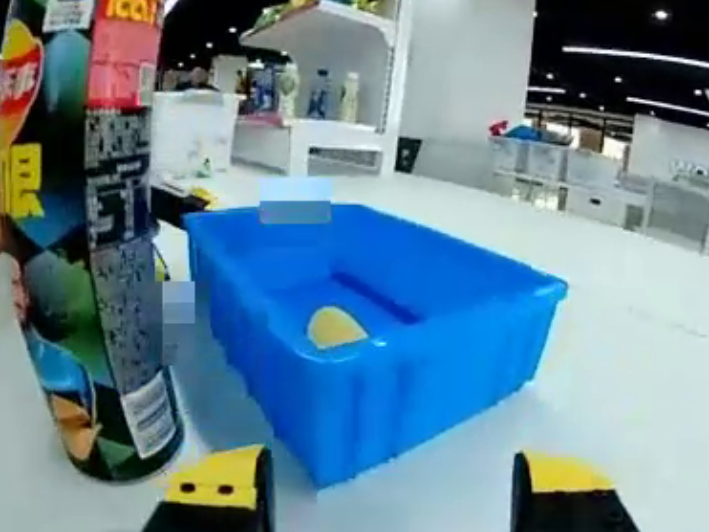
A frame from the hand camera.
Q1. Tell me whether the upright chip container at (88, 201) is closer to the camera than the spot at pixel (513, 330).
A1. yes

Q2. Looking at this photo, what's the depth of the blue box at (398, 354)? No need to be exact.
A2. approx. 138 mm

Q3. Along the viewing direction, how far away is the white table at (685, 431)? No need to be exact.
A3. approx. 175 mm

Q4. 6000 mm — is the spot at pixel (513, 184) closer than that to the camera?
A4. yes

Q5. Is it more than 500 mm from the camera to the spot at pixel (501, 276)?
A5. no

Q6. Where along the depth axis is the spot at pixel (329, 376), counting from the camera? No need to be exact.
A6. approx. 126 mm

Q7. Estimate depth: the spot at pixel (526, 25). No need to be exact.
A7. approx. 3021 mm

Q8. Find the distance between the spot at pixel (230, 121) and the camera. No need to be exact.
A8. approx. 1114 mm

